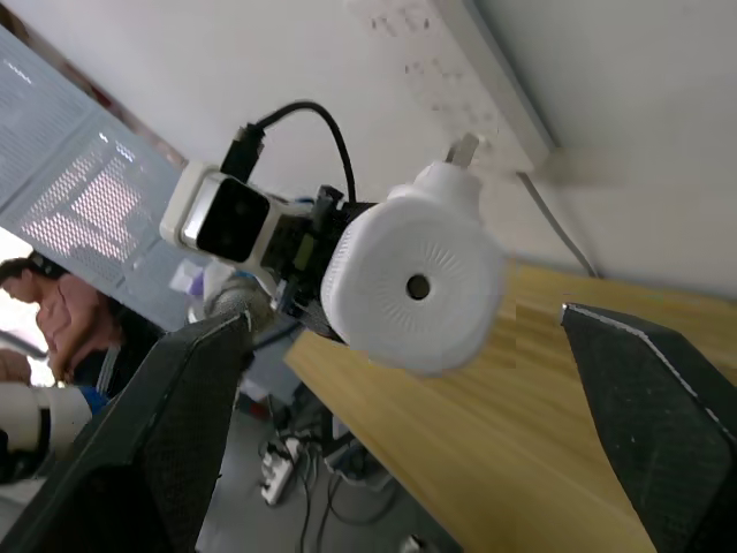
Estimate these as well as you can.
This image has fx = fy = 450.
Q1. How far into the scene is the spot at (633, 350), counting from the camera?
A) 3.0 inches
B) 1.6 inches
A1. A

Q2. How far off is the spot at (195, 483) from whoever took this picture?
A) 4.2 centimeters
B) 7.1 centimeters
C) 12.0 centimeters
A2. B

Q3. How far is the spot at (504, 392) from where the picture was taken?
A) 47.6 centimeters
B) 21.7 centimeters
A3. A

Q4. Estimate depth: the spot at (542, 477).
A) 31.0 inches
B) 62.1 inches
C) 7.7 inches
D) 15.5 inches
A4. D

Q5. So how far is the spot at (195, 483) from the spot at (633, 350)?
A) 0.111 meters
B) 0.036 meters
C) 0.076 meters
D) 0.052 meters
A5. C

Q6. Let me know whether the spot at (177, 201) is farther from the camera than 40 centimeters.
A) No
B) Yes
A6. A

